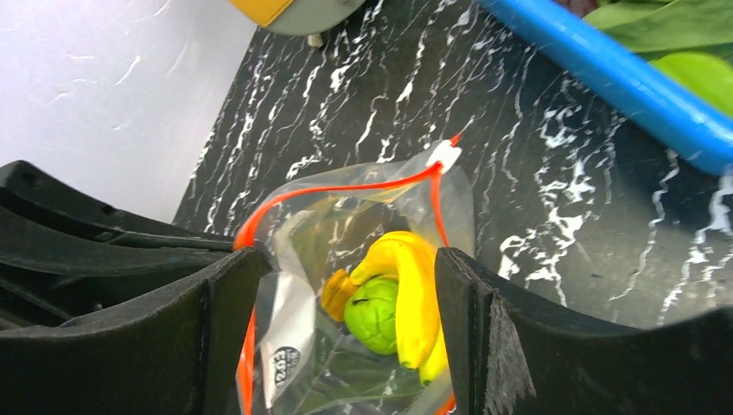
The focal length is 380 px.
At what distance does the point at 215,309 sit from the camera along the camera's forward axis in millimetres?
104

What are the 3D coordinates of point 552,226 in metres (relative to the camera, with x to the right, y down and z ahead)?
(0.168, 0.014, 0.338)

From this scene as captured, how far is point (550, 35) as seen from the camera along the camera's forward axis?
26.2 cm

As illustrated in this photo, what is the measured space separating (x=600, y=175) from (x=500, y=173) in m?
0.087

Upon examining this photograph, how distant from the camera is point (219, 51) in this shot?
2.280 ft

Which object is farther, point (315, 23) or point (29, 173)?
point (315, 23)

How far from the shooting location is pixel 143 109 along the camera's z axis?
0.632m

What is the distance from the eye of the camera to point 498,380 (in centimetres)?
8.5

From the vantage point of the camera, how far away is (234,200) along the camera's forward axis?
0.599 m

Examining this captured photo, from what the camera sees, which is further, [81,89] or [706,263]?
[81,89]

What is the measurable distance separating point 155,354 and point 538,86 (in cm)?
40.5

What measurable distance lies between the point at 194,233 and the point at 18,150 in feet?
1.757

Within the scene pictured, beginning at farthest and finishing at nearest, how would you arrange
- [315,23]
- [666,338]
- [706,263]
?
1. [315,23]
2. [706,263]
3. [666,338]

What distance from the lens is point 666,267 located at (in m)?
0.287

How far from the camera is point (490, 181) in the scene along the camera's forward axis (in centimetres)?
38.1

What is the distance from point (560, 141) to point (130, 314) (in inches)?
14.62

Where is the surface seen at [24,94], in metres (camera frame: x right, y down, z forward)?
(-0.478, -0.163, 0.518)
